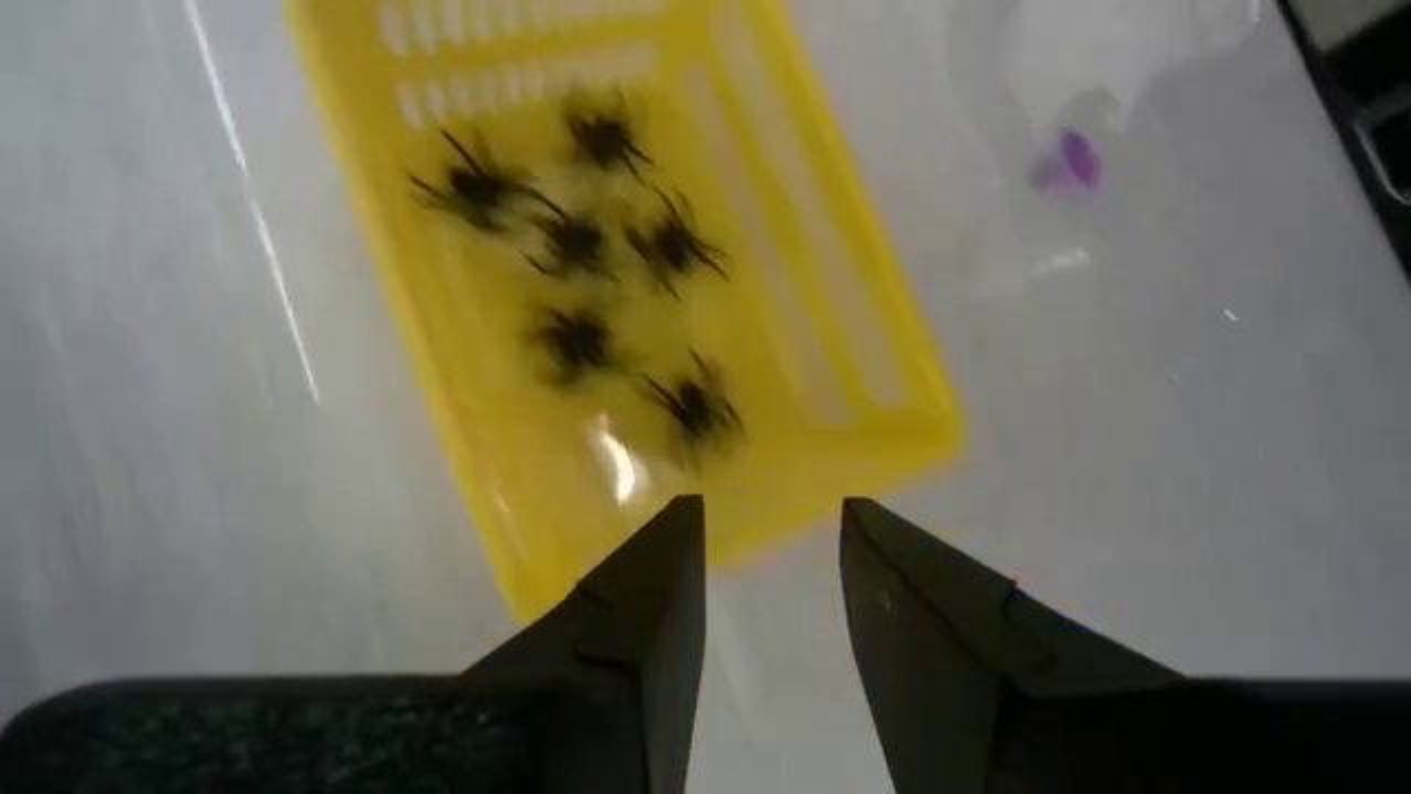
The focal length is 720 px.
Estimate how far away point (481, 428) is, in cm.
18.6
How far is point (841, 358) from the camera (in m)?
0.201
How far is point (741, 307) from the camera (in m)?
0.219
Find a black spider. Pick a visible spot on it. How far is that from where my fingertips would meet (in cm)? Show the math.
Where the fingertips would meet: pixel (778, 530), depth ≈ 11.0 cm
Black spider: pixel (669, 245), depth ≈ 21.6 cm
Forward = object depth - fingertip depth = 21.6 - 11.0 = 10.6 cm
Right of the fingertips ≈ -2.3 cm
Down from the fingertips ≈ -6.7 cm
Straight-line distance = √(forward² + right² + down²) = √(10.6² + (-2.3)² + (-6.7)²) = 12.7 cm
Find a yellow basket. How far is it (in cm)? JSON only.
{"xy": [468, 67], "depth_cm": 19.0}
